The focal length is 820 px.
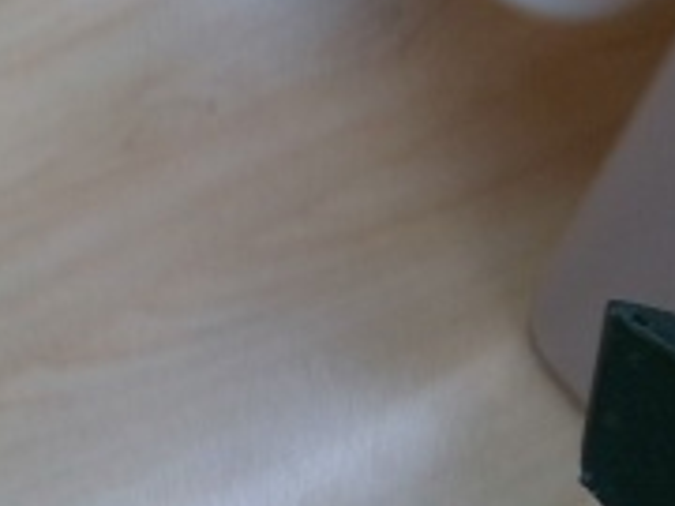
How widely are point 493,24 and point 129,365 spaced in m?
0.17

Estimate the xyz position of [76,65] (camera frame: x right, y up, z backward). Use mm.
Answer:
(-85, 62, -261)

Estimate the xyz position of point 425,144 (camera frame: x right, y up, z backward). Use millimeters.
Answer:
(25, 33, -258)

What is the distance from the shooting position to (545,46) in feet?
0.93

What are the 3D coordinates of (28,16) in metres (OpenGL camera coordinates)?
(-0.106, 0.082, -0.269)

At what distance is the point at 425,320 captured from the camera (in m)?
0.23

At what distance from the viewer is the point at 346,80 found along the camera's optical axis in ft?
0.88

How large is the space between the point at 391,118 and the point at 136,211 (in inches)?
3.33

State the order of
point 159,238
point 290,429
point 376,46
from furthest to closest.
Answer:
point 376,46
point 159,238
point 290,429

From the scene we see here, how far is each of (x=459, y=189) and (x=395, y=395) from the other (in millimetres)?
69

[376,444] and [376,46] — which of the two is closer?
[376,444]

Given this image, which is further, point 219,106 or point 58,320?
point 219,106

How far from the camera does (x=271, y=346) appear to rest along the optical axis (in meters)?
0.22

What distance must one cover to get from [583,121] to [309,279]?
10.2 centimetres

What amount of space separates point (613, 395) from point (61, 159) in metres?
0.19

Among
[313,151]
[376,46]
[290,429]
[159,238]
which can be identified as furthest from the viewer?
[376,46]

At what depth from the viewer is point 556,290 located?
0.687ft

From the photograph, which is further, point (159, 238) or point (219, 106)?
point (219, 106)

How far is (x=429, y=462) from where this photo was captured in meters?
0.21

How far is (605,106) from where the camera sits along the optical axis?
274 millimetres

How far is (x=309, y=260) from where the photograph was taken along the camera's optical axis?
23.3cm

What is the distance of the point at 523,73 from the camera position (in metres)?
0.28

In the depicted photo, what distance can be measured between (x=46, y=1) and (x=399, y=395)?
18.0 centimetres
